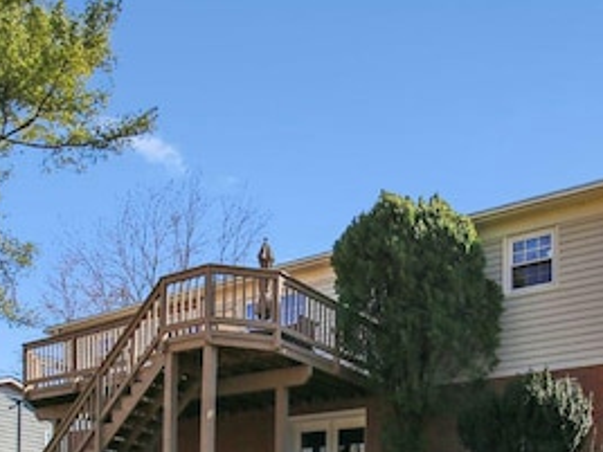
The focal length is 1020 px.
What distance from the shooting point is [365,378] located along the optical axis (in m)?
16.4

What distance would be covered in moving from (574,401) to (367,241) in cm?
408

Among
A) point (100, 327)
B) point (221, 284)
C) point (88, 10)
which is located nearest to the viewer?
point (221, 284)

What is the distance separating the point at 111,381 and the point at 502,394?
6.46 metres

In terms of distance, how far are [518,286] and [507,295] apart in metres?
0.23

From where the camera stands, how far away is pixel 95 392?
16.8 meters

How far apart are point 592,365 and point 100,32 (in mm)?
13484

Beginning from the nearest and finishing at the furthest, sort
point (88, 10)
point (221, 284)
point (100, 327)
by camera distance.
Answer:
point (221, 284)
point (100, 327)
point (88, 10)

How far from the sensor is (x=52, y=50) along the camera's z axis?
2204cm

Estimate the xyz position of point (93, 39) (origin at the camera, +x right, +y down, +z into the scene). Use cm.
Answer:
(-465, -413, 2310)

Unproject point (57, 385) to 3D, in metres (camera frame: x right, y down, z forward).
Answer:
(-4.69, 3.07, 19.21)

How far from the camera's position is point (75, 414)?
16.8 metres

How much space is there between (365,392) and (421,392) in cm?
174

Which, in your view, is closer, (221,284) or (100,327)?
(221,284)

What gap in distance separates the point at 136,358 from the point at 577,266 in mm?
7281

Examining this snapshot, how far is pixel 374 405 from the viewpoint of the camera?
688 inches

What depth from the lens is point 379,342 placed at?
16.1m

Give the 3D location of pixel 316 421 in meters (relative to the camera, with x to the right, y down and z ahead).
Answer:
(0.27, 3.59, 18.37)

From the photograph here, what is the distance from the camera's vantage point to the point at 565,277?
16346 mm

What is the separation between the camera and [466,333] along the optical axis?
16.1m

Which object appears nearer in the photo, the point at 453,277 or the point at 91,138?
the point at 453,277

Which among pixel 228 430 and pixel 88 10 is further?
pixel 88 10

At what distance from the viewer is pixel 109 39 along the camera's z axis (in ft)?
76.9
